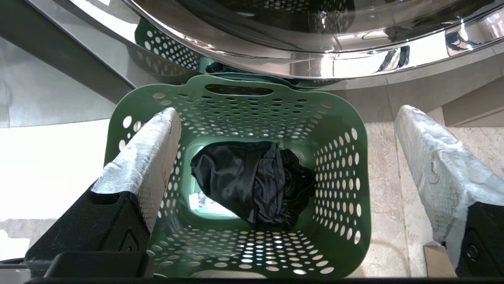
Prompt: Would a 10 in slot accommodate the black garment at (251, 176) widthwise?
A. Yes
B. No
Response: A

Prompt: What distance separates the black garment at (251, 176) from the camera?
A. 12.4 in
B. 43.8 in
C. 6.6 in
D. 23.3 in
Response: D

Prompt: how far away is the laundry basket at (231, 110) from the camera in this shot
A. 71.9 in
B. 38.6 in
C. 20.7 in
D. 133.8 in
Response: C

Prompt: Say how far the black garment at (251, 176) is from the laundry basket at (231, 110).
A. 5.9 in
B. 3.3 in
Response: A

